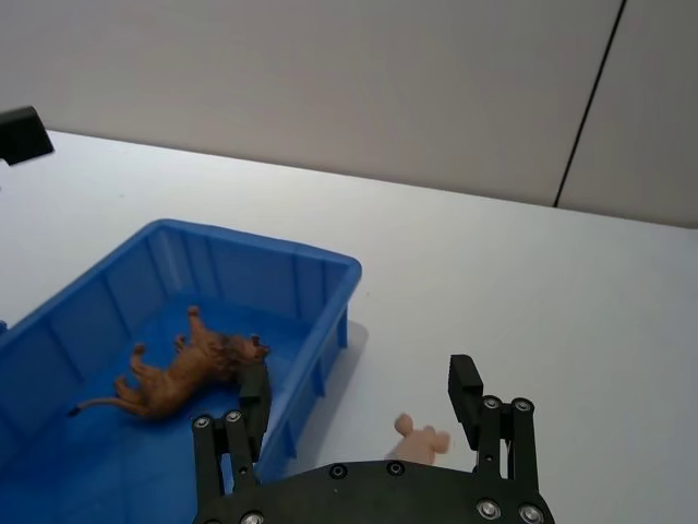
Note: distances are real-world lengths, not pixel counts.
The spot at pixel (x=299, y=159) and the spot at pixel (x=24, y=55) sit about 42.9 cm from each other.
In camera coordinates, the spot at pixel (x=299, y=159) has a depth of 58.1 cm.
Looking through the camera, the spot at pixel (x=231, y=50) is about 51.8 cm away.
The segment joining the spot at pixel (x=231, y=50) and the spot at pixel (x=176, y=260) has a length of 30.0 cm.
